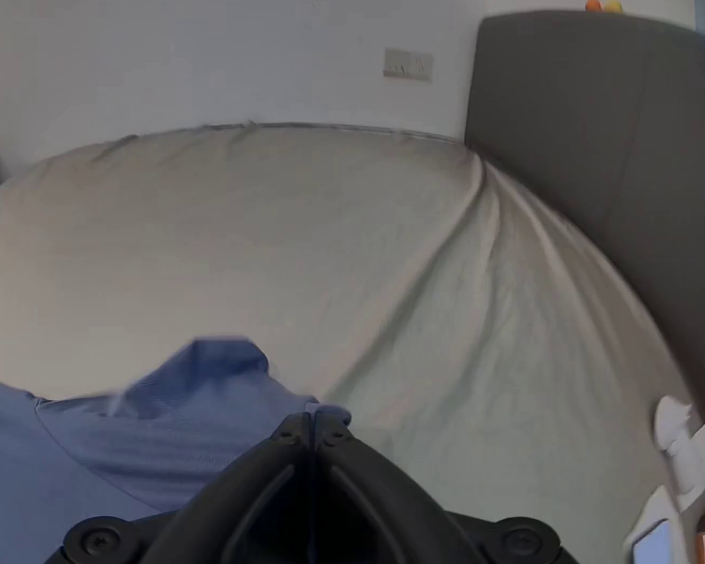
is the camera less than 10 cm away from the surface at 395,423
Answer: no
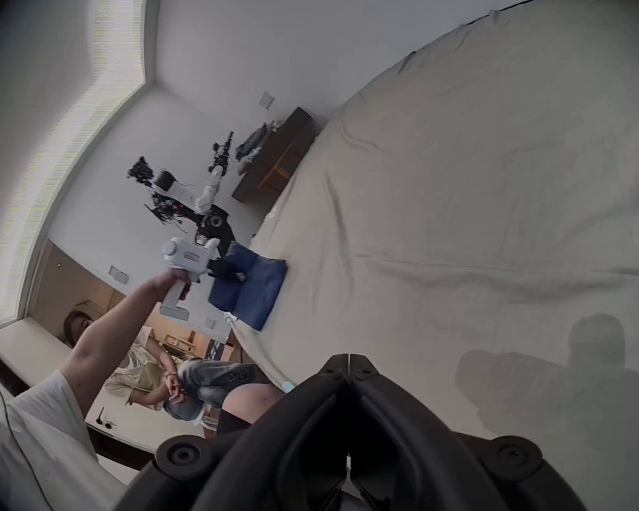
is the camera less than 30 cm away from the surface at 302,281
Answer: no
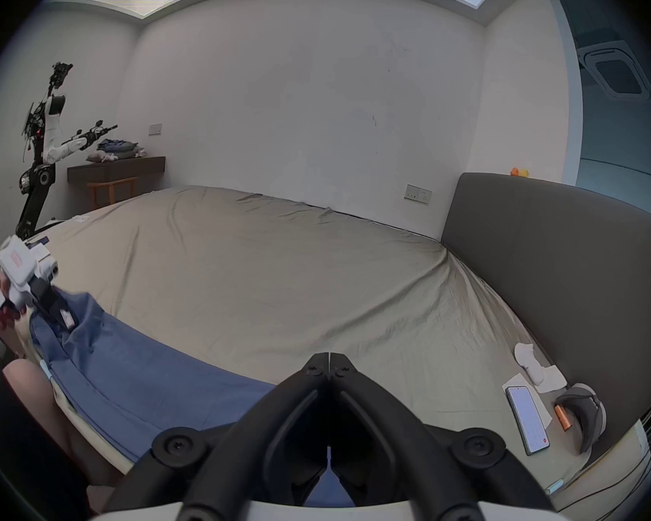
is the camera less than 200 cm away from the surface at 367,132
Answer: yes
